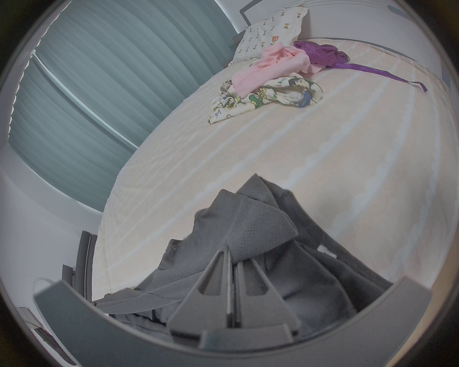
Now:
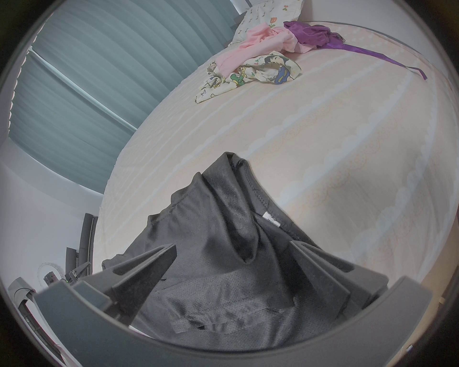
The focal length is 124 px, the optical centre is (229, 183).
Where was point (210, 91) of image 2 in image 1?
[226, 112]
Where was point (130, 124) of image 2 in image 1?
[131, 142]
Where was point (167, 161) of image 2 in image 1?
[184, 186]
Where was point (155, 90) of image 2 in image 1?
[156, 108]
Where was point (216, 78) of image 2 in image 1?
[230, 98]
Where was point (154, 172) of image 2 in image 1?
[166, 198]
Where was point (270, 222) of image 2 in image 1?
[326, 254]
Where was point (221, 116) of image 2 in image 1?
[245, 139]
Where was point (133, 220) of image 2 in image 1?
[144, 251]
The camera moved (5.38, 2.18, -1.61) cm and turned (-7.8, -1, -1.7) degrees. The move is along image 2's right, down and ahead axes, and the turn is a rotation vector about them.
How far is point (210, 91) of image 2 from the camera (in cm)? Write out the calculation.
In image 1: (226, 112)
Lens distortion: too large to triangulate
Depth: about 28.6 cm
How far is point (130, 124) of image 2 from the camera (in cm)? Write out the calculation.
In image 1: (131, 142)
Lens distortion: too large to triangulate
Depth: about 119.0 cm
